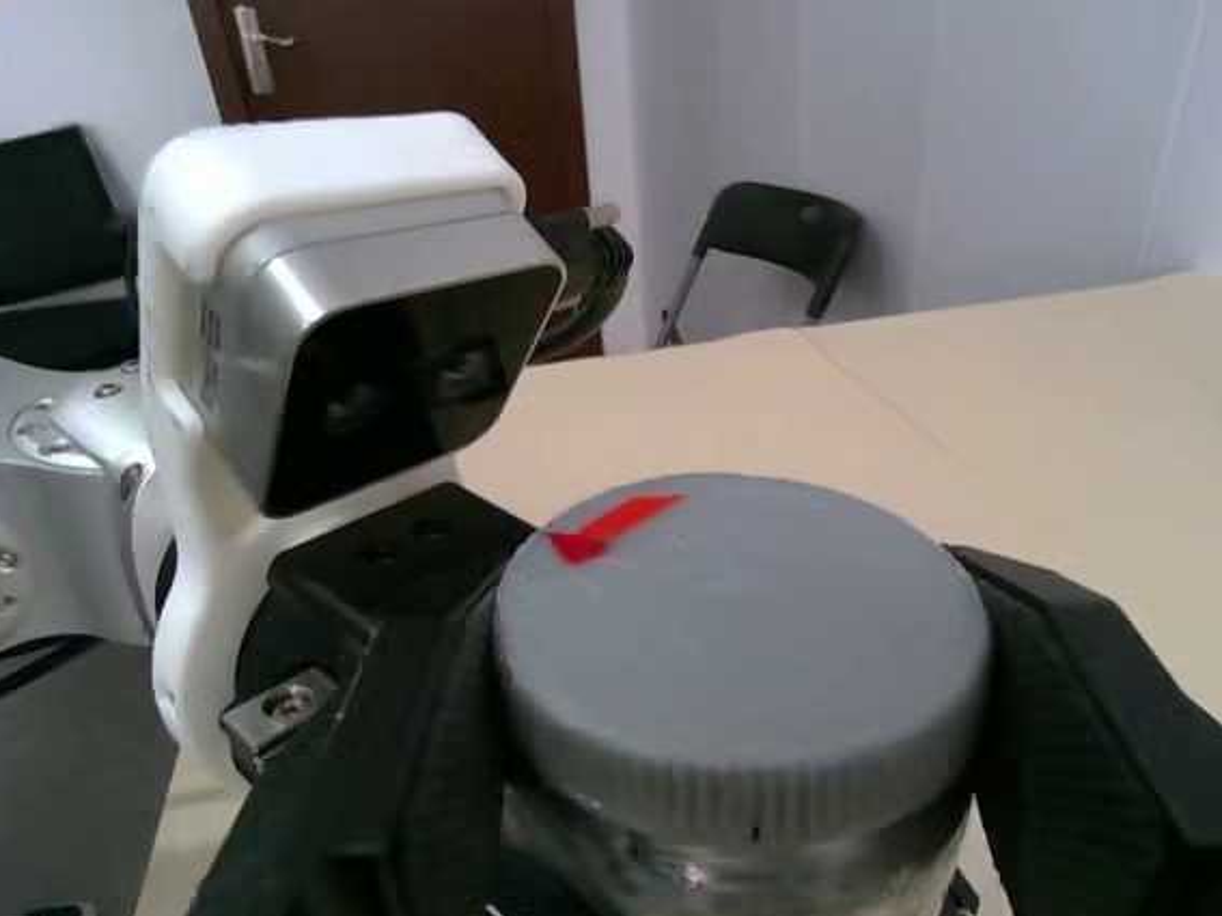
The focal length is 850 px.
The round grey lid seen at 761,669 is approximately 45 millimeters in width.
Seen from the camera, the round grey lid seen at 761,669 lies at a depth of 78 millimeters.
